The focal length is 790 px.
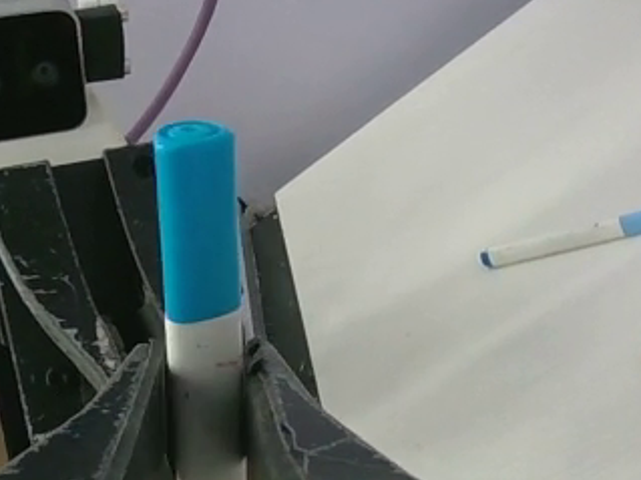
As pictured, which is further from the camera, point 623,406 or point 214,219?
point 623,406

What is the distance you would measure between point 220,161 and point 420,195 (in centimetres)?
55.7

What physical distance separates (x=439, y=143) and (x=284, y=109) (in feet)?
0.629

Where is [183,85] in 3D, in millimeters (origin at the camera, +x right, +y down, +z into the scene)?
(-139, -156, 785)

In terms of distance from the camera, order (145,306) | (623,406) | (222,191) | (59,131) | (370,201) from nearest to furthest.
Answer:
(222,191) → (145,306) → (59,131) → (623,406) → (370,201)

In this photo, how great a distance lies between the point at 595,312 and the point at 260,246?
376mm

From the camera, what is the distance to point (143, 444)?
0.298 ft

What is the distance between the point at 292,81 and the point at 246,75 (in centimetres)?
4.7

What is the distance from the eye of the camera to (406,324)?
0.565 metres

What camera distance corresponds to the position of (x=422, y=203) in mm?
650

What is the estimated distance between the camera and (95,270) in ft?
0.693

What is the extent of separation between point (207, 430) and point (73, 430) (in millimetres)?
38

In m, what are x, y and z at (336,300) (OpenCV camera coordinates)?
(0.011, 0.049, 0.636)

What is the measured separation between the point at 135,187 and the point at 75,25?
53 millimetres

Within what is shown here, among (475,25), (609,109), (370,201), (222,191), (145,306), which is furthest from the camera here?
(475,25)

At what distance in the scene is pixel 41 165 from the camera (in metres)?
0.212

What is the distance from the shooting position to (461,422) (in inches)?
18.82

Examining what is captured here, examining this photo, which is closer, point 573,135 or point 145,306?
point 145,306

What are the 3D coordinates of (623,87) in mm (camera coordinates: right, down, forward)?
(213, -108, 593)

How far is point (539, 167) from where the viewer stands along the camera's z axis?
0.591 metres

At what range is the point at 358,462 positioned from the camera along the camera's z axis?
3.48 inches

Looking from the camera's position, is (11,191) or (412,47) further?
(412,47)

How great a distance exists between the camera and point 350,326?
0.602 metres
